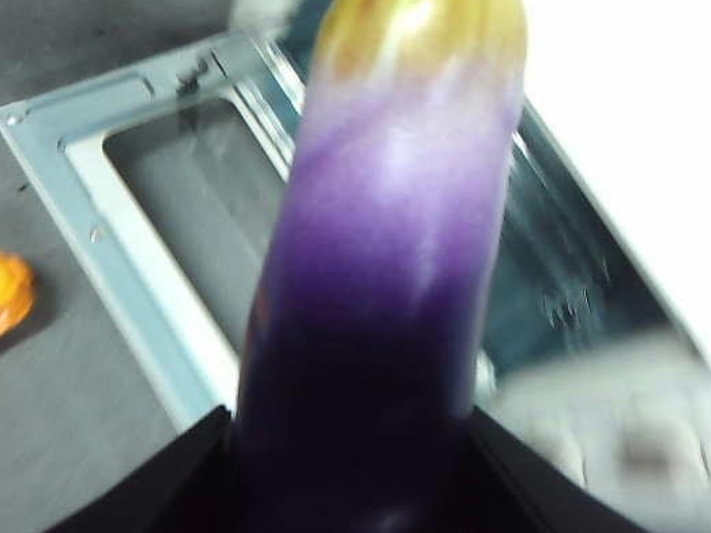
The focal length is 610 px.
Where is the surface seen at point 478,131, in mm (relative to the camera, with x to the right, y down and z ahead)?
(18, -19, 89)

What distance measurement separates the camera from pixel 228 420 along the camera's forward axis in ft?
0.368

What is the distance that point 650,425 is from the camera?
11.20 inches

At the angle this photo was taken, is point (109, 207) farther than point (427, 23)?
Yes

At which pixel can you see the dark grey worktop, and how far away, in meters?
[30, 483], 0.312 meters

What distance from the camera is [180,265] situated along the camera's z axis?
38.2cm

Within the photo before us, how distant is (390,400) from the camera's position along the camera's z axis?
0.083m

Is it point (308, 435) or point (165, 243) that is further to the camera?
point (165, 243)

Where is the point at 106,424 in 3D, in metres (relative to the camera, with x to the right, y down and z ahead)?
(-0.137, 0.087, 0.335)

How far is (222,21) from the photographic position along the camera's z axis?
0.453 metres

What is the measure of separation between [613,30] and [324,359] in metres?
0.248

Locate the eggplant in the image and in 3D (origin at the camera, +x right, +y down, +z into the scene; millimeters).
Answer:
(390, 292), at (5, 4, 83)

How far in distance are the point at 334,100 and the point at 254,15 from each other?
33.5cm

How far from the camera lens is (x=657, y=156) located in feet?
0.882

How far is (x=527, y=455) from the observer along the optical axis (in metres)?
0.096

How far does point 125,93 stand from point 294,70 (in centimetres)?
11.2

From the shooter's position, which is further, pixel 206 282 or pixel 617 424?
pixel 206 282

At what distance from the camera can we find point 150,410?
0.346 m
